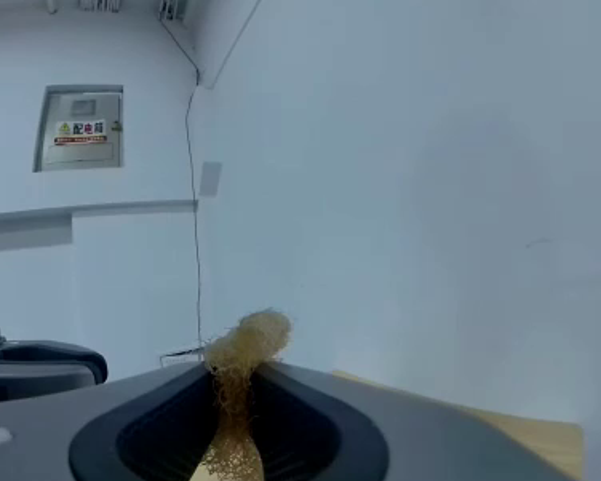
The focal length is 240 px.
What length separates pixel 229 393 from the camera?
9.0cm

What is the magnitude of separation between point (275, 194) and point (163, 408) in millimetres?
792

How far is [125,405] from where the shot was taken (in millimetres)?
50

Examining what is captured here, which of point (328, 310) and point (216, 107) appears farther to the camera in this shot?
point (216, 107)

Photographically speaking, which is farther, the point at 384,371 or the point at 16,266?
the point at 16,266

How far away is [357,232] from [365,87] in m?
0.344

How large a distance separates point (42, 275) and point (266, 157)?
3.849 feet

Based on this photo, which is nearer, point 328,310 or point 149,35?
point 328,310

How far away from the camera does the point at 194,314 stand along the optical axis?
43.76 inches

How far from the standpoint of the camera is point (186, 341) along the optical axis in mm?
1063

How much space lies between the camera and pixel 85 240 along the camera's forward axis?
82.0 centimetres

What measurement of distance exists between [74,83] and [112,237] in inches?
36.73

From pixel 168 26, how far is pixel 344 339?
2123 mm

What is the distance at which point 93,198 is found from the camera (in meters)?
0.840

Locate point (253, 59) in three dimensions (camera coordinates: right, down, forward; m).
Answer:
(-0.153, -0.732, 0.833)

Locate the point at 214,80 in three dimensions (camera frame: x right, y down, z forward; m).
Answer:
(-0.412, -0.864, 1.092)

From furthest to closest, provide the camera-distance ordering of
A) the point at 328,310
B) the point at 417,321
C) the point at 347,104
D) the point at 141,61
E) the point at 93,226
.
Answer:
1. the point at 141,61
2. the point at 93,226
3. the point at 328,310
4. the point at 347,104
5. the point at 417,321

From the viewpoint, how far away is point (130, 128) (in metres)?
0.991

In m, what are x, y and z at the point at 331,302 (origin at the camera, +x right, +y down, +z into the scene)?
(0.090, 0.172, 0.673)

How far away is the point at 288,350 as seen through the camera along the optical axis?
81.5cm

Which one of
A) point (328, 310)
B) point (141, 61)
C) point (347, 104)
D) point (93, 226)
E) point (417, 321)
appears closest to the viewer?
point (417, 321)

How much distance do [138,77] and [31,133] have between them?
69.0 centimetres

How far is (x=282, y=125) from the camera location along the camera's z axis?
76.1 centimetres
